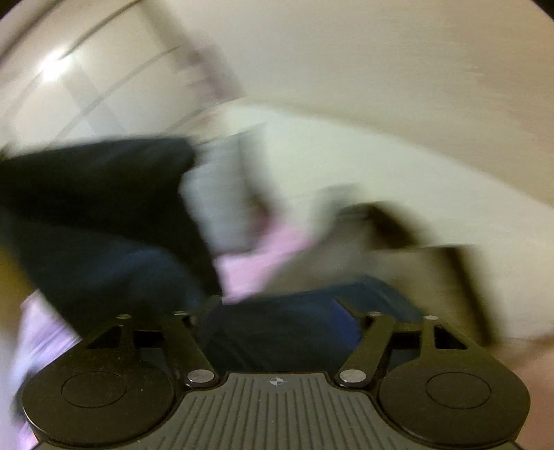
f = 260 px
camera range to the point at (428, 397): 44 millimeters.
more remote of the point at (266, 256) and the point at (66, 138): The point at (66, 138).
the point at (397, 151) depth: 389 millimeters.
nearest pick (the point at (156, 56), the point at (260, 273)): The point at (260, 273).
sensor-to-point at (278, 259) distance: 720 millimeters.
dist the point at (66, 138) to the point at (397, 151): 2475 millimeters.
